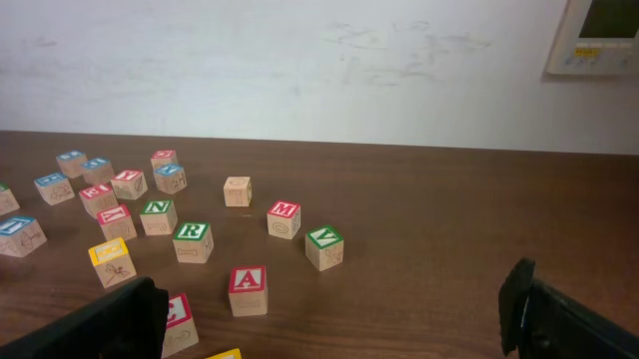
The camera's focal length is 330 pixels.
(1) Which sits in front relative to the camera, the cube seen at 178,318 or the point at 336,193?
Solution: cube seen at 178,318
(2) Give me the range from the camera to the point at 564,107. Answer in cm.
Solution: 55.5
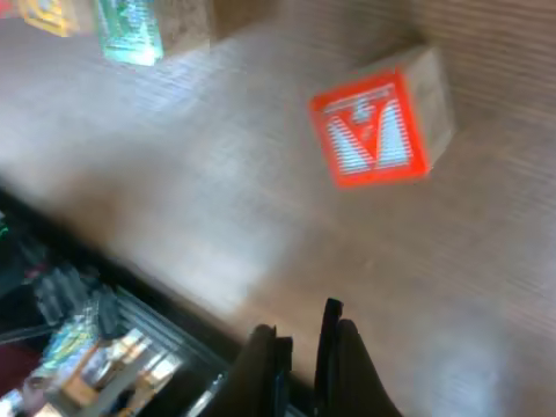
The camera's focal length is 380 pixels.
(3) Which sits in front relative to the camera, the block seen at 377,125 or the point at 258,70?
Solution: block seen at 377,125
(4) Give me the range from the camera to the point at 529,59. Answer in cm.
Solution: 10.2
